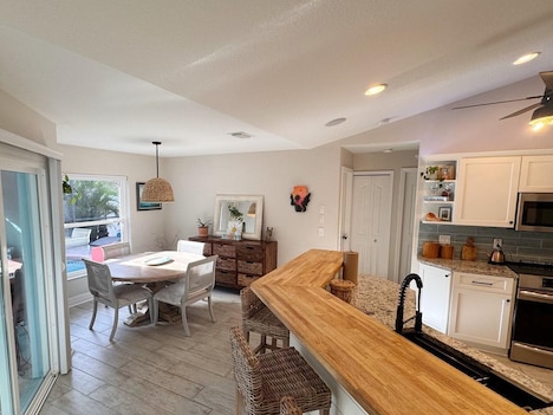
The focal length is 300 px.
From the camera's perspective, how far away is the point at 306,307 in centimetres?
161

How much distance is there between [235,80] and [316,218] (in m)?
3.15

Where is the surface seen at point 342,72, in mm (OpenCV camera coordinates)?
(411, -884, 2098)

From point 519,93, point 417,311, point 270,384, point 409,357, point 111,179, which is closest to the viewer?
point 409,357

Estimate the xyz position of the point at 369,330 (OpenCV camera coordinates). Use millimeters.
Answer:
(405, 559, 1376)

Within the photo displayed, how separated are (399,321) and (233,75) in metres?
1.62

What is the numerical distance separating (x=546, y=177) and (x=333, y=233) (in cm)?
234

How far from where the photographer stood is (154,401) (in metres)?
2.19

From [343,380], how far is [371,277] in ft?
6.84

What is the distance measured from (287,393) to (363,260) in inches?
162

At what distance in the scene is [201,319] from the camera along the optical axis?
375 cm

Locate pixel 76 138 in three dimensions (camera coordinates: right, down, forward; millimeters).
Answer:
(-2429, -821, 3361)

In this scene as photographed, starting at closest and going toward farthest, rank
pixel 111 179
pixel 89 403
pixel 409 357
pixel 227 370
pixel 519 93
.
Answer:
pixel 409 357, pixel 89 403, pixel 227 370, pixel 519 93, pixel 111 179

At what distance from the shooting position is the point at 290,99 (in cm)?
238

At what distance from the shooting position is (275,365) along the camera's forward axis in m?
1.56

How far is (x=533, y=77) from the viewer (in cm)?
373

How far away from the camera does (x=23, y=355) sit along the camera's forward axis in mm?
2060

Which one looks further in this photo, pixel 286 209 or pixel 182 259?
pixel 286 209

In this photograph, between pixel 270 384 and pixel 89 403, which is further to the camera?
pixel 89 403

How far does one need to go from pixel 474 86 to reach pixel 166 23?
11.4ft

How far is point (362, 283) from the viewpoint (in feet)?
9.13

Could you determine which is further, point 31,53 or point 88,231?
point 88,231

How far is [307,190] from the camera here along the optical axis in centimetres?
474
